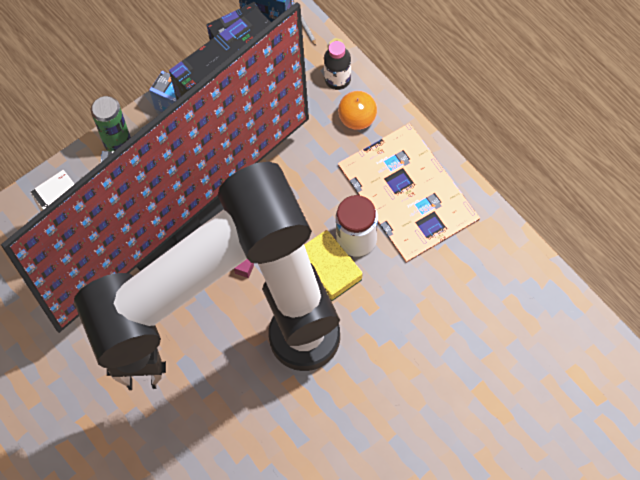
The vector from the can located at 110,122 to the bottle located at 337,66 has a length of 0.43 metres.
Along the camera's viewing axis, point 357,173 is 2.34 metres out.
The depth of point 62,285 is 2.04 metres.
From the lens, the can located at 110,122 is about 2.27 metres away.
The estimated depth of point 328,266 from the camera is 2.24 metres.
